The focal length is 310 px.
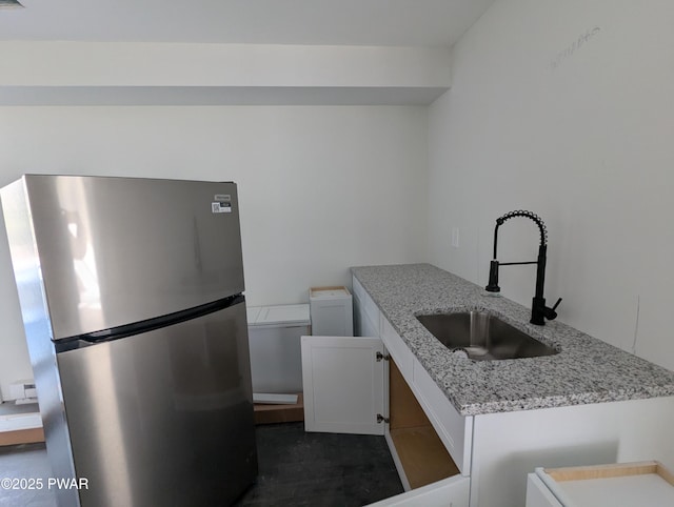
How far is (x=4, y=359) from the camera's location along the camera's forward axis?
2.25 meters

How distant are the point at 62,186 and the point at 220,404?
1.03 m

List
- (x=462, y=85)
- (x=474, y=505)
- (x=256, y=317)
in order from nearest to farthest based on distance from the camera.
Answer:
(x=474, y=505)
(x=462, y=85)
(x=256, y=317)

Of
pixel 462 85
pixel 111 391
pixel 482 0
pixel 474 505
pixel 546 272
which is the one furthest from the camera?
pixel 462 85

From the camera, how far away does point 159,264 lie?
44.4 inches

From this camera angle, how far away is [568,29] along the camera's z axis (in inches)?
43.8

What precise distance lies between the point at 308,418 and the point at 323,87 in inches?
83.8

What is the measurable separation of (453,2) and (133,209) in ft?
5.84

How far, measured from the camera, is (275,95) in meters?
2.10

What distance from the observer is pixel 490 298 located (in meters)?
1.57

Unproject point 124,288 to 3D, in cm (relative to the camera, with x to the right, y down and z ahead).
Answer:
(-73, 12, 105)

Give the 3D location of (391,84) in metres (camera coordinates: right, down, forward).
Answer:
(0.35, -1.10, 2.01)

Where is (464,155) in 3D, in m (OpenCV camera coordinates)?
(0.79, -0.61, 1.90)

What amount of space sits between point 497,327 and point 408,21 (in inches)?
66.7

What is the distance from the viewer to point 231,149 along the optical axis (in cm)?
234

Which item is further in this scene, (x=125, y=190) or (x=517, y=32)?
(x=517, y=32)

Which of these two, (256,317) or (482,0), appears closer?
(482,0)

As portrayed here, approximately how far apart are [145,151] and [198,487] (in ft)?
7.04

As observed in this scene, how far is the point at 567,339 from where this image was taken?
42.1 inches

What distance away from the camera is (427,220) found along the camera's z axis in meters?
2.56

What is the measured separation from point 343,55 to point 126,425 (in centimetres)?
221

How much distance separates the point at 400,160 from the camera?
8.16 feet
